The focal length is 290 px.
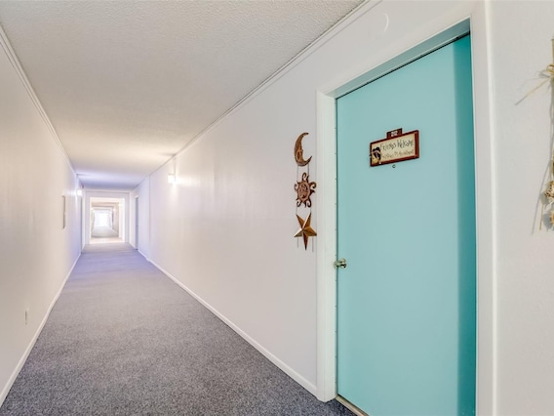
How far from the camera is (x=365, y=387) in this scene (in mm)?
1763

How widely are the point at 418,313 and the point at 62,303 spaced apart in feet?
15.1

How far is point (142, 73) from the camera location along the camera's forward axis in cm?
242

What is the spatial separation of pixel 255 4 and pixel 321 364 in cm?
226

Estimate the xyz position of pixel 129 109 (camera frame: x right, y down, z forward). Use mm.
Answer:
(-1623, -1079, 3221)

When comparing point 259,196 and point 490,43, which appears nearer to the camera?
point 490,43

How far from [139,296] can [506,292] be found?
15.3 feet

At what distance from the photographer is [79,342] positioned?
2854 mm

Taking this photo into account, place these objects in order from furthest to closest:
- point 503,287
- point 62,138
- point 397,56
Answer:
1. point 62,138
2. point 397,56
3. point 503,287

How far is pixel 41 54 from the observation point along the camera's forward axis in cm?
214

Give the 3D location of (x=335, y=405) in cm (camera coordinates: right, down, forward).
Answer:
(38, 129, 189)

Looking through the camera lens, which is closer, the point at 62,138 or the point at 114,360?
the point at 114,360

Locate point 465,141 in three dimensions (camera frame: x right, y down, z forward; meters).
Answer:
(0.85, -0.30, 1.29)

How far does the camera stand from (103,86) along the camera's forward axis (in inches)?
104

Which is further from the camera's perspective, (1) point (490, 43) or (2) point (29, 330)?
(2) point (29, 330)

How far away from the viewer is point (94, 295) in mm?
4542

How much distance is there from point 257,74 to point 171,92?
2.95ft

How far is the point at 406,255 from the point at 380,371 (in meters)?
0.71

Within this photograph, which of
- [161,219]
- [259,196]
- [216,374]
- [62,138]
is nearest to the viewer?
[216,374]

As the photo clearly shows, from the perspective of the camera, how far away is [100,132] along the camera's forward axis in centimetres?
410

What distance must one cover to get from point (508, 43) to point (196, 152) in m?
3.95

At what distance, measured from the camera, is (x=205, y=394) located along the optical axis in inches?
79.8

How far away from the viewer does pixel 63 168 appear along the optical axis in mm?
5186
